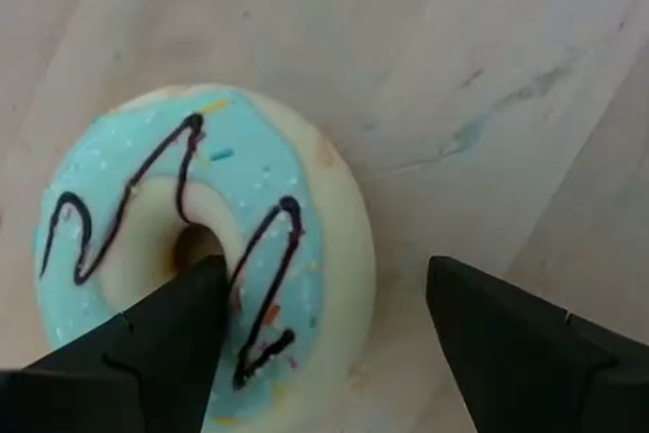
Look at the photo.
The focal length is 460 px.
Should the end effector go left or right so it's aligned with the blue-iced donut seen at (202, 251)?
Left.
